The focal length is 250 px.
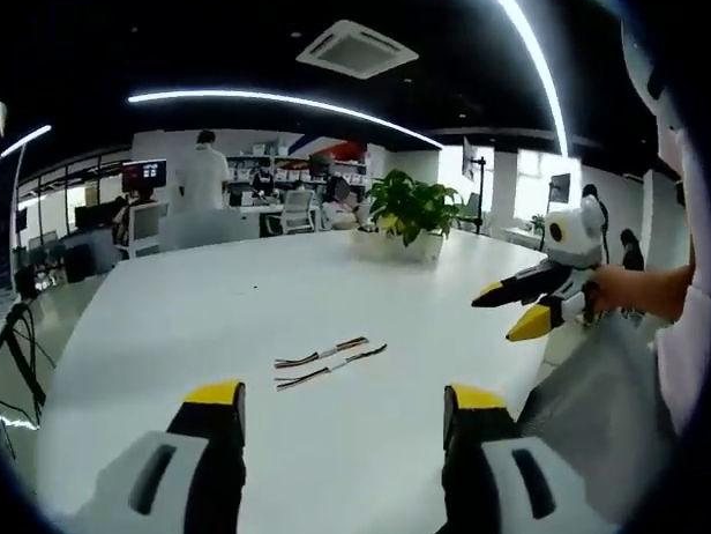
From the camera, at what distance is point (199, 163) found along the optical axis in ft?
7.150

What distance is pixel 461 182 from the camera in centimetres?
528.7

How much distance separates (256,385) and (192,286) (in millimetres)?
426

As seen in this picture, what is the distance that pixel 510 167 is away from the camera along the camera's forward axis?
4350mm

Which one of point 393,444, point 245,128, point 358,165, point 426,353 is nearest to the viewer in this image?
point 393,444

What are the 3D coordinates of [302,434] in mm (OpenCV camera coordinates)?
(-56, 179, 212)

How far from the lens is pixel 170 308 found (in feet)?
1.385

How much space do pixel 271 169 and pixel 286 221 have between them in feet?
8.928

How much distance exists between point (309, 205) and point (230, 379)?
3377 mm

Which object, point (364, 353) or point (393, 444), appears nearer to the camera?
point (393, 444)

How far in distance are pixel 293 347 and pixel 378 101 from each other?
4909 mm

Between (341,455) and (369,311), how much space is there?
1.070 feet

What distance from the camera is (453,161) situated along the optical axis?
213.78 inches

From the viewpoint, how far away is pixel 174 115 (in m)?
3.285

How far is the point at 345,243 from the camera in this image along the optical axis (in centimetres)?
112.0

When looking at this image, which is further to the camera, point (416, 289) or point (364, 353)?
point (416, 289)

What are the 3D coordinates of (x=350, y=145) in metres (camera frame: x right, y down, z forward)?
(-0.126, -3.303, 6.005)

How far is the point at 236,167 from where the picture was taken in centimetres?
482.8

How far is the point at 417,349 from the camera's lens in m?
0.376

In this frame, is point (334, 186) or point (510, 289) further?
point (334, 186)

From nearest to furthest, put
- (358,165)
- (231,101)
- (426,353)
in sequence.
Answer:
(426,353)
(231,101)
(358,165)

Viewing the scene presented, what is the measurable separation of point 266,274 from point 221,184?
2477 millimetres

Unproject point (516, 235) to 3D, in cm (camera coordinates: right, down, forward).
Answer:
(238.7, -48.1, 300.4)
